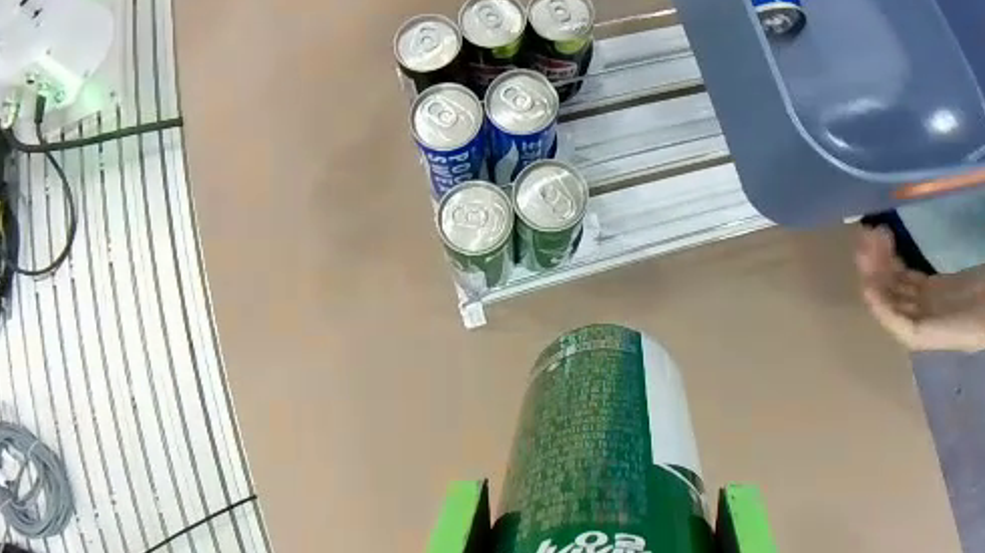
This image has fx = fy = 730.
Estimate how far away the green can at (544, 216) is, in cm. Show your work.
Physical size ≈ 4.6 cm
Edges: (515, 216), (583, 216)
Apparent size = 583 - 515 = 68 px
Depth = focal length * physical size / apparent size = 730 * 4.6 / 68 = 49.4 cm
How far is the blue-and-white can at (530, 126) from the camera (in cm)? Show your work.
Physical size ≈ 4.5 cm
Edges: (491, 126), (555, 126)
Apparent size = 555 - 491 = 64 px
Depth = focal length * physical size / apparent size = 730 * 4.5 / 64 = 51.3 cm
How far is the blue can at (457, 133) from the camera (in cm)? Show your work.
Physical size ≈ 4.7 cm
Edges: (419, 147), (483, 124)
Apparent size = sqrt((483 - 419)^2 + (147 - 124)^2) = 68 px
Depth = focal length * physical size / apparent size = 730 * 4.7 / 68 = 50.5 cm
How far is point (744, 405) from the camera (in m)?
0.612
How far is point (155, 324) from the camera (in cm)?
70.4
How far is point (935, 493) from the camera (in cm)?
61.6
